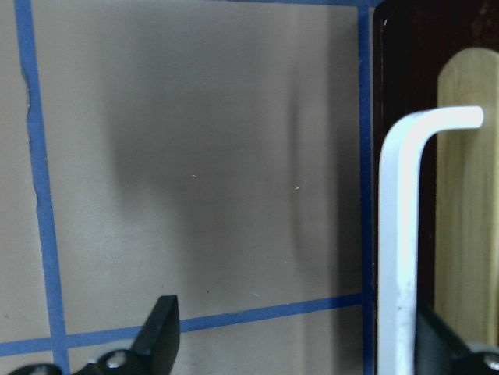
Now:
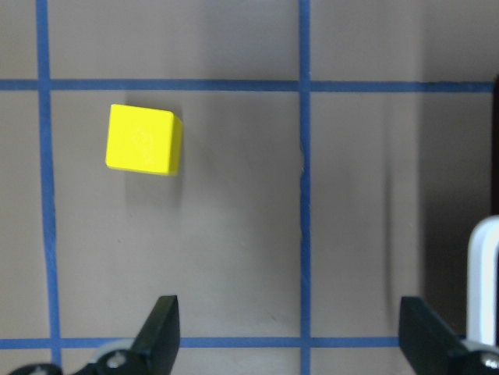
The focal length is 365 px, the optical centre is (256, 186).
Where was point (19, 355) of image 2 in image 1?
out of view
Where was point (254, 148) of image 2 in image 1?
out of view
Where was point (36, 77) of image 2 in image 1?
out of view
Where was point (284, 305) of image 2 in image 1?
[22, 298]
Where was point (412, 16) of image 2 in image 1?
out of view
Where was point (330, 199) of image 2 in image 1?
[76, 148]
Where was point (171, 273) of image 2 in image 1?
out of view
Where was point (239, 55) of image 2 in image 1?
out of view
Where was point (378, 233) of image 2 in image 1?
[149, 192]
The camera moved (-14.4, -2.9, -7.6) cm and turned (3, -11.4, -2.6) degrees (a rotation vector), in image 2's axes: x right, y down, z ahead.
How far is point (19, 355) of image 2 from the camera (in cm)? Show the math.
Match in image 1: out of view, so can't triangulate
Depth by eye ≈ 35.6 cm
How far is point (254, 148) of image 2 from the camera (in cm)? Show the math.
Match in image 1: out of view, so can't triangulate
Depth by eye ≈ 34.8 cm
